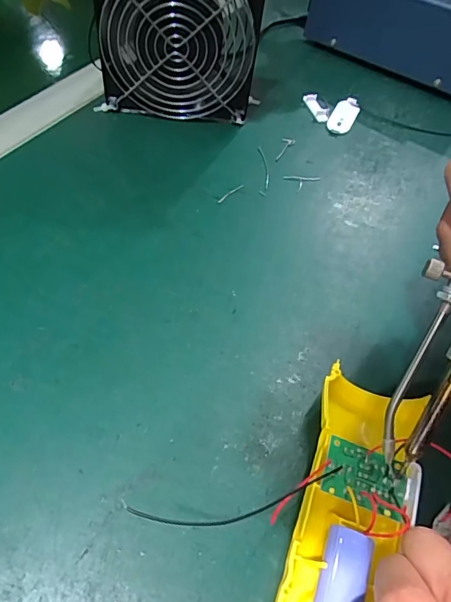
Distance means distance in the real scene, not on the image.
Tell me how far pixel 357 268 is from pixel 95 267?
17.5 centimetres

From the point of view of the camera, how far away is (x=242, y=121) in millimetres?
374

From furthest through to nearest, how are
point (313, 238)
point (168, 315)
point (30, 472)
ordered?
point (313, 238)
point (168, 315)
point (30, 472)

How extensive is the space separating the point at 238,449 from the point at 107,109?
0.30 metres

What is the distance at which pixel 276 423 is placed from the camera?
0.24 metres

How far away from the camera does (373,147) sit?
0.37 metres

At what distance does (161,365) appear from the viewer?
25.1 cm

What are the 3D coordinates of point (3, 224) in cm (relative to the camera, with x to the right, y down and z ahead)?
(-15.2, -5.2, 29.0)

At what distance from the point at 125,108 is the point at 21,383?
0.814 feet

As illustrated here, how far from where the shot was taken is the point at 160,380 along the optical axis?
0.25 metres

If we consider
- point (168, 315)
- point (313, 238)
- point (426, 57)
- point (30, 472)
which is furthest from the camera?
point (426, 57)

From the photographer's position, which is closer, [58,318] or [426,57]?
[58,318]

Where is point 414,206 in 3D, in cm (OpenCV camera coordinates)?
(14.1, -7.1, 34.0)

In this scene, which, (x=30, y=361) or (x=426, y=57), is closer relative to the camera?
(x=30, y=361)

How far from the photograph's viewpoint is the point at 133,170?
1.103 feet

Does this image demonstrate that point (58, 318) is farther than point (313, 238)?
No

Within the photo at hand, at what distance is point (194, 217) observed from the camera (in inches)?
12.40

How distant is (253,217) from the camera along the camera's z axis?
320 millimetres

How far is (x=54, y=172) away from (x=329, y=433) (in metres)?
0.27

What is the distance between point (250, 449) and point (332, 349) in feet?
0.26

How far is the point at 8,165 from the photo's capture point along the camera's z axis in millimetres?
322

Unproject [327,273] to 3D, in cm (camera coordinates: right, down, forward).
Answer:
(6.8, -1.8, 30.0)

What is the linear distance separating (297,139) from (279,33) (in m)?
0.17
